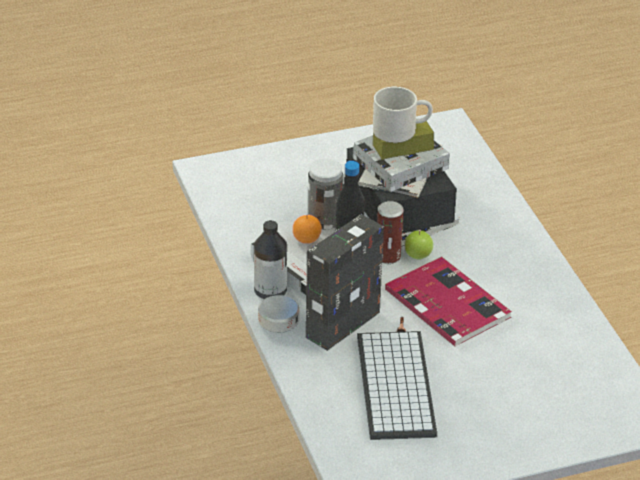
Less than 12 ft between the lens and pixel 237,315? Answer yes or no.
=> no
How much distance separates the camera from pixel 218,296?
=> The distance from the camera to pixel 218,296 is 17.3 ft.
depth of pixel 418,296
=> The distance from the camera to pixel 418,296 is 13.6 ft.
I'd like the distance from the camera to the can at 391,230.
=> The depth of the can at 391,230 is 13.8 ft.
Report the depth value at the box at 344,281.
=> The depth of the box at 344,281 is 13.0 ft.
Which is farther out, pixel 139,108 or pixel 316,297?
=> Given pixel 139,108 and pixel 316,297, the farther one from the lens is pixel 139,108.
